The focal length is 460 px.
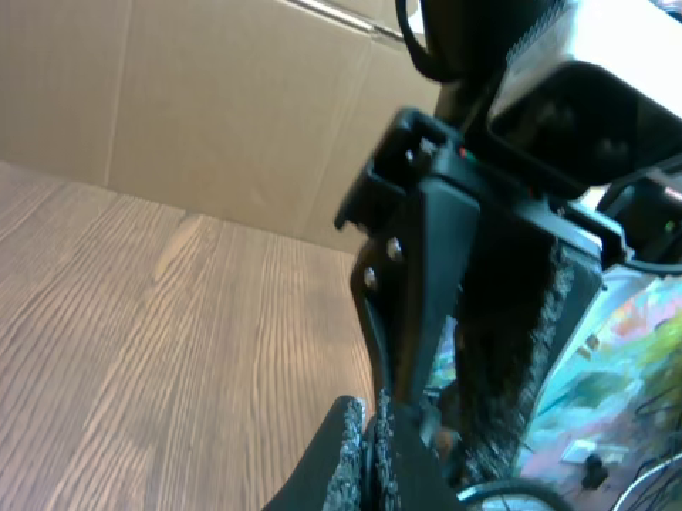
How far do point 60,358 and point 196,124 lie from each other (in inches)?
18.67

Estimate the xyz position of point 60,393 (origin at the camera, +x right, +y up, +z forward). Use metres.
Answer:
(-0.296, -0.147, 0.508)

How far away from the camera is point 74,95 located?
0.82 meters

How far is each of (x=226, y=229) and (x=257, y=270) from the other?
0.14 meters

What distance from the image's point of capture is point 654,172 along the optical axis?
0.391 ft

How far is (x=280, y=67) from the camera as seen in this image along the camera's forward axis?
2.679ft

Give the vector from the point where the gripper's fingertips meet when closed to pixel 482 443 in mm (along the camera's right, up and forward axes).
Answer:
(37, -24, 44)

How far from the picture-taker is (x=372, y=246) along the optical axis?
181 mm

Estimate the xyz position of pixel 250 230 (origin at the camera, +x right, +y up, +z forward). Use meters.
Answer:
(-0.182, 0.051, 0.958)

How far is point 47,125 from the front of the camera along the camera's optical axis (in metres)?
0.84

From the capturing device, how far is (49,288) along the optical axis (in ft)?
2.08

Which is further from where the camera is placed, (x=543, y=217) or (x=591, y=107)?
(x=543, y=217)

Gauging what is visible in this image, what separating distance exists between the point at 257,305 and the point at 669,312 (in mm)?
1171

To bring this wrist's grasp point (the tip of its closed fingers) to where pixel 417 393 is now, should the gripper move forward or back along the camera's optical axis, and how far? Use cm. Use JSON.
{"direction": "forward", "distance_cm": 3.5}

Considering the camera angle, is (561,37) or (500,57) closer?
(561,37)

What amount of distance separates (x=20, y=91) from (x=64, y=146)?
0.10 meters

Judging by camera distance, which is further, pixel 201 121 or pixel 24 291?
pixel 201 121

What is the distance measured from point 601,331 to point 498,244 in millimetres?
1300

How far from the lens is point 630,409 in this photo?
1418 mm

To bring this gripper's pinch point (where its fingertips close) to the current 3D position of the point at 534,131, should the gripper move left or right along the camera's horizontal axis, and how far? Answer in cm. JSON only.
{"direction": "right", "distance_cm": 5.0}

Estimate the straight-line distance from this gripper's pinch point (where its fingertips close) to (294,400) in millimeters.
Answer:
538

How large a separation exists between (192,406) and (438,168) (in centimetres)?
49.2

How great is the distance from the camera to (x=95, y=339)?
58.5 cm

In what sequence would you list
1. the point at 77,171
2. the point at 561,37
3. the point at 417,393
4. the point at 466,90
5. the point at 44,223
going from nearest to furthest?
the point at 561,37 → the point at 417,393 → the point at 466,90 → the point at 44,223 → the point at 77,171

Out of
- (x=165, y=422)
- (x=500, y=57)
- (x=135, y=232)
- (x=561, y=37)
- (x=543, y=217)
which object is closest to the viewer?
(x=561, y=37)

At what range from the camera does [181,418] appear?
529 millimetres

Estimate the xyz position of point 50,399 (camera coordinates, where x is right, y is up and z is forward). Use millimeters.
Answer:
(-301, -150, 499)
